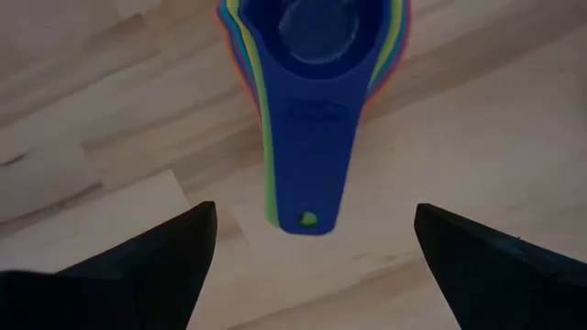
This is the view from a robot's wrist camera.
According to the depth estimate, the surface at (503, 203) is 20.9 cm from the camera.
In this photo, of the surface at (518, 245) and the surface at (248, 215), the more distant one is the surface at (248, 215).
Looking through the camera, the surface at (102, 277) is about 5.3 cm away.
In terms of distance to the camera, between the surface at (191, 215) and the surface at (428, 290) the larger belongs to the surface at (428, 290).
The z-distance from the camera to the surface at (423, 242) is 10.3 cm.
